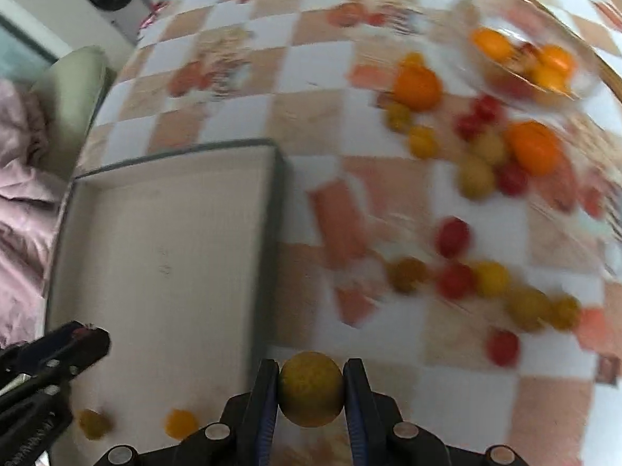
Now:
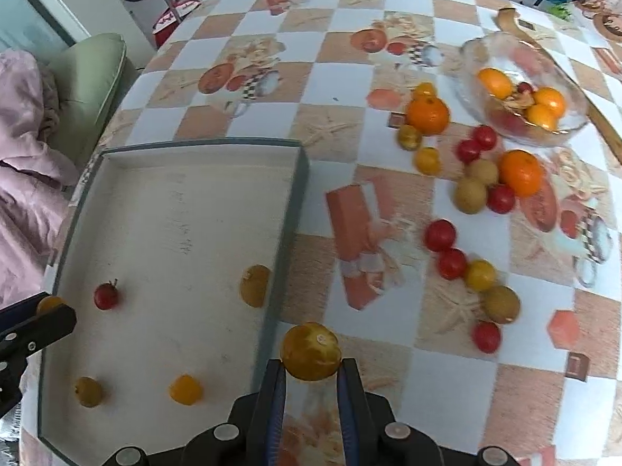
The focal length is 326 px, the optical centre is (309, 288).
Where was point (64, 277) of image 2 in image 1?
[54, 309]
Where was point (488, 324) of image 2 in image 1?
[504, 331]
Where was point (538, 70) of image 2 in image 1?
[538, 27]
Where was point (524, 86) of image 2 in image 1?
[525, 46]
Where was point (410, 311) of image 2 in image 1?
[413, 324]
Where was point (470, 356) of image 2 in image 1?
[484, 370]
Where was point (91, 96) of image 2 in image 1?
[77, 112]
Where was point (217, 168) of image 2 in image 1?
[190, 179]
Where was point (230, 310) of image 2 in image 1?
[215, 336]
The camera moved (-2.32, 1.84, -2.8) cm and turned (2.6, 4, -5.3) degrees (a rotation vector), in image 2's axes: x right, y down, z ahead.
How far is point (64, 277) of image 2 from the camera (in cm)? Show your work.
Match in image 1: (54, 309)
Lens distortion: too large to triangulate
Depth by eye ≈ 23.9 cm
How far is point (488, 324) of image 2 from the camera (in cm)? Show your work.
Match in image 1: (504, 331)
Lens distortion: too large to triangulate
Depth by eye ≈ 19.0 cm
